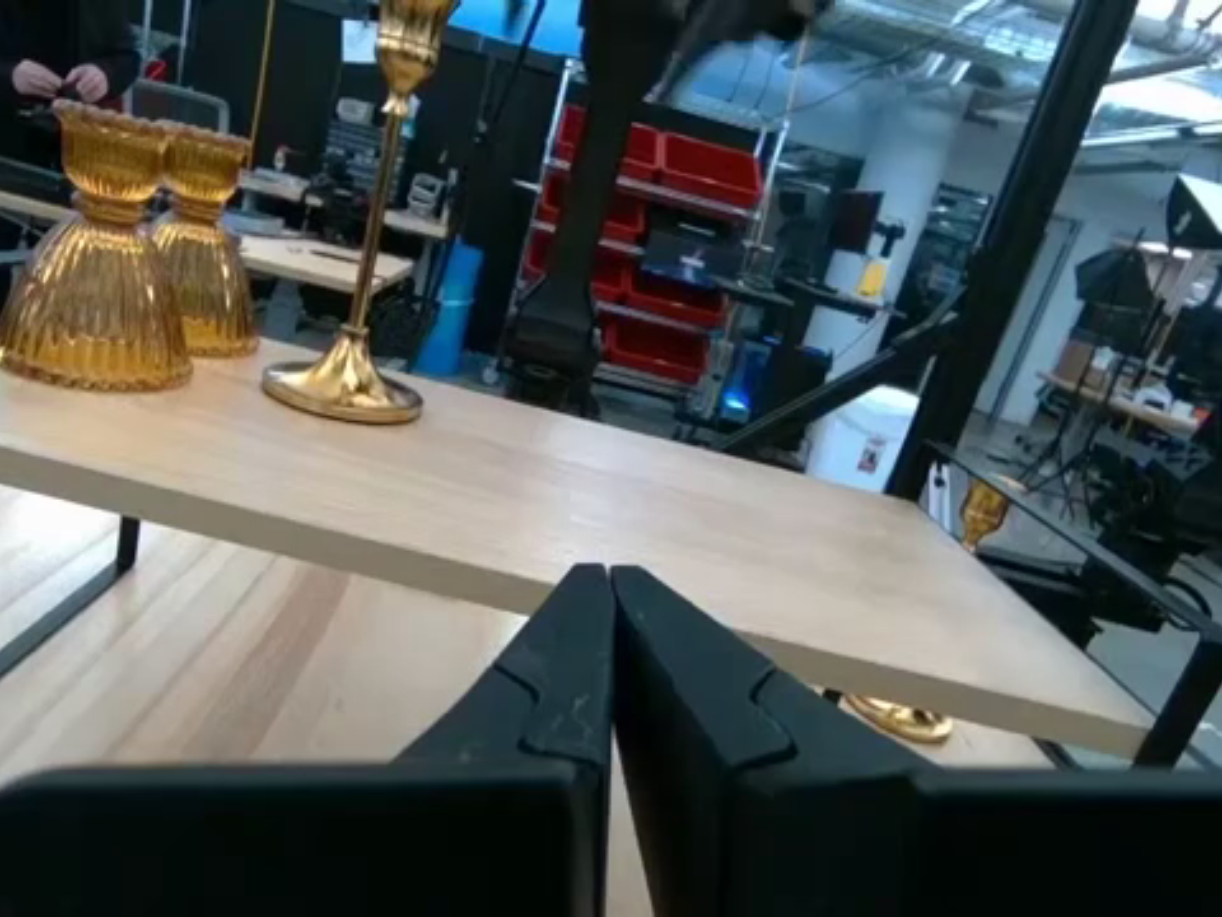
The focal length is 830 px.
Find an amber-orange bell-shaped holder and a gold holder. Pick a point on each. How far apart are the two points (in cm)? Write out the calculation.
Amber-orange bell-shaped holder: pixel (90, 332), depth ≈ 28.5 cm
Gold holder: pixel (204, 271), depth ≈ 35.5 cm
Difference across the image ≈ 4.0 cm
Depth difference = 35.5 − 28.5 = 7.0 cm
Total distance = √(difference across the image² + depth difference²) = √(4.0² + 7.0²) = 8.1 cm
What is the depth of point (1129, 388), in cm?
347.9
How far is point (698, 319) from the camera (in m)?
4.295
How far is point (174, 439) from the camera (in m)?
0.261
